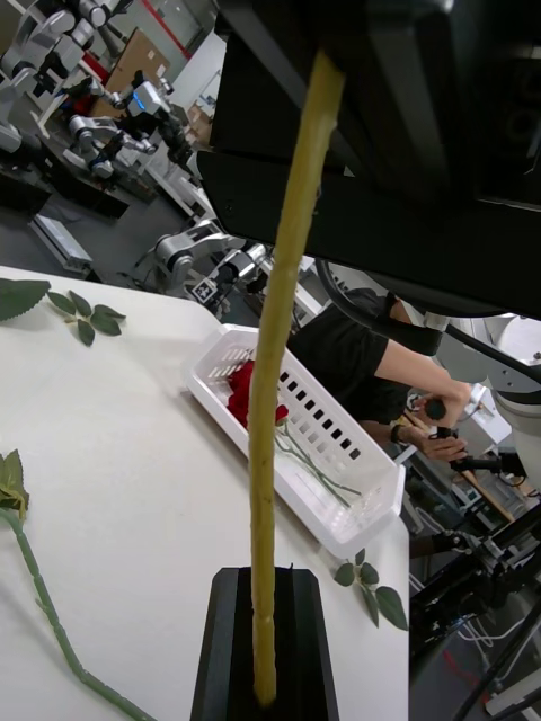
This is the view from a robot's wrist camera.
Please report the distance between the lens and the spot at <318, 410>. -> 0.853 metres
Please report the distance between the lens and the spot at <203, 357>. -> 0.655 metres
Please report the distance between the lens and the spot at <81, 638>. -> 0.293 metres
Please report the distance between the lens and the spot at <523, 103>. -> 0.074 metres
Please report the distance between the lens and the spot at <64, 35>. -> 2.287 metres
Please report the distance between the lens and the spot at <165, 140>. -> 1.972 metres
